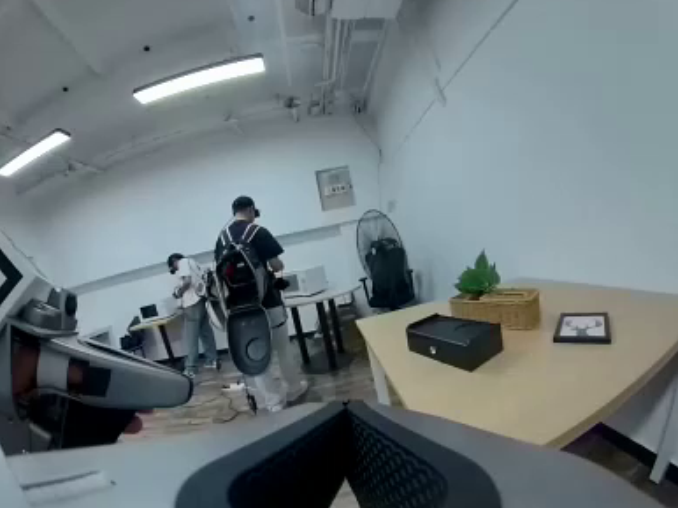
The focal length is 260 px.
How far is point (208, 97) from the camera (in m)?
2.607
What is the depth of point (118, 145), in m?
2.721
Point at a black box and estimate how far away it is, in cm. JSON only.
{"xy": [452, 341], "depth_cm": 62.7}
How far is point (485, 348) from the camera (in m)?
0.610
